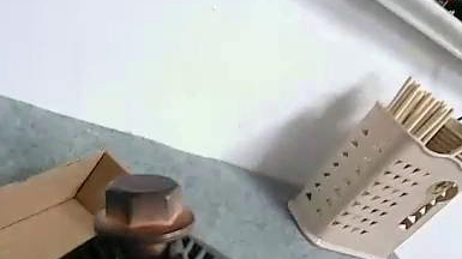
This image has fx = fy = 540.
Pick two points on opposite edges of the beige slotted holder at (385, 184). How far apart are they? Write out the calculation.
Physical span: about 13.5 cm
Opposite edges: (343, 144), (428, 219)
Span in pixels = sqrt((428 - 343)^2 + (219 - 144)^2) = 113 px
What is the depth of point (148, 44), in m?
0.509
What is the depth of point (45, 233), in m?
0.386
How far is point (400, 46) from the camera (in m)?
0.618
